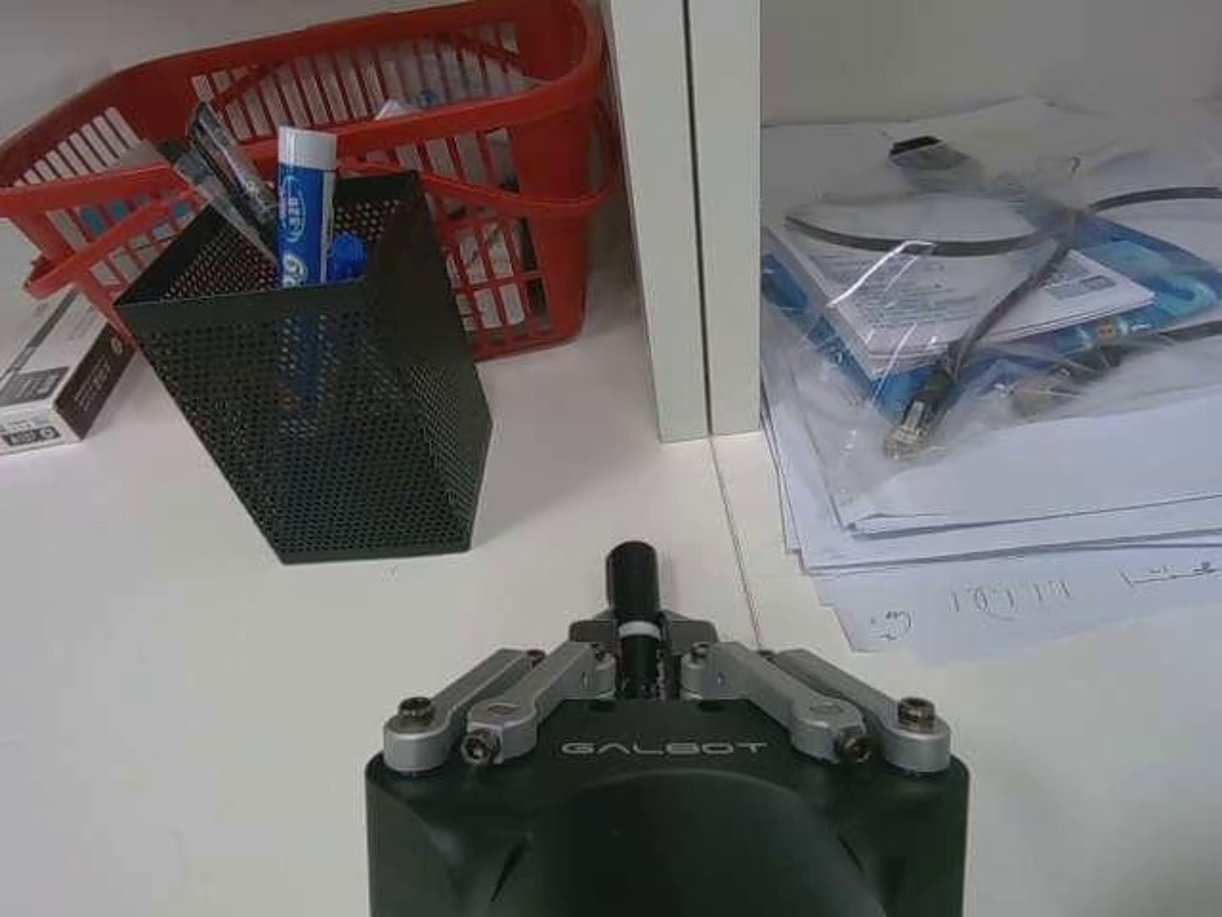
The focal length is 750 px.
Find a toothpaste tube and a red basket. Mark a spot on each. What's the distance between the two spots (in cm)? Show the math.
Toothpaste tube: at (302, 170), depth ≈ 22.1 cm
Red basket: at (485, 115), depth ≈ 25.7 cm
Difference in the image plane ≈ 5.9 cm
Depth difference = 25.7 − 22.1 = 3.6 cm
Distance = √(difference in the image plane² + depth difference²) = √(5.9² + 3.6²) = 6.9 cm
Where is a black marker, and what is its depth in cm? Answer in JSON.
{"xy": [632, 585], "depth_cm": 21.2}
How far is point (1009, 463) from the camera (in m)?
0.242
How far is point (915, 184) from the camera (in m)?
0.329
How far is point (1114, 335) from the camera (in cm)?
26.2
